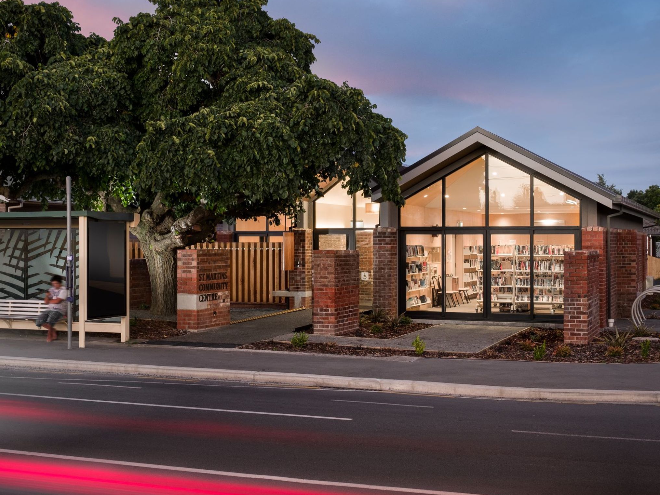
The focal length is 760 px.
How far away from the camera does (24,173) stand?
18.8 meters

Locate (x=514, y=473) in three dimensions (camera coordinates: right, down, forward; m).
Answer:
(1.64, 2.02, 6.87)

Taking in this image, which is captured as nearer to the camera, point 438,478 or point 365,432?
point 438,478

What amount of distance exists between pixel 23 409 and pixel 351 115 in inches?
353

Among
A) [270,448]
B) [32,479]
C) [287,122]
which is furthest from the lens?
[287,122]

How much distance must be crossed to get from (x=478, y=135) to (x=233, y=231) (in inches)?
436

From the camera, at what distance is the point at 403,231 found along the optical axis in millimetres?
19883

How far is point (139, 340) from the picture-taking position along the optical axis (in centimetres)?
1629

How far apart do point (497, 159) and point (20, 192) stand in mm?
12324

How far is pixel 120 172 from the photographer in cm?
1757

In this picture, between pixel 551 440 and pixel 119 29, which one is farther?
pixel 119 29

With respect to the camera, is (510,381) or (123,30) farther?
(123,30)

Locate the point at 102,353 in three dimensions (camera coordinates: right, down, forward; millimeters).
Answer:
(-4320, 2014, 14394)

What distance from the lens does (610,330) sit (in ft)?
59.4

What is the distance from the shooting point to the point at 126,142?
17.7 meters

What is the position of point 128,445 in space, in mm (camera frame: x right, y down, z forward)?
(-2040, 1999, 7656)

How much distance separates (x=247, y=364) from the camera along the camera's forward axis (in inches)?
510

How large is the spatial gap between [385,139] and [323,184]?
8.25 meters

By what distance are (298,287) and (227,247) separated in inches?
122

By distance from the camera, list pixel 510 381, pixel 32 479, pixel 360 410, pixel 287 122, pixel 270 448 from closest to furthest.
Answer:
pixel 32 479 → pixel 270 448 → pixel 360 410 → pixel 510 381 → pixel 287 122

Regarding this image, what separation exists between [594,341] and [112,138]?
37.4 feet

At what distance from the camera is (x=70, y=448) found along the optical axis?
750 cm

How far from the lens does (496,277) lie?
19.2 metres
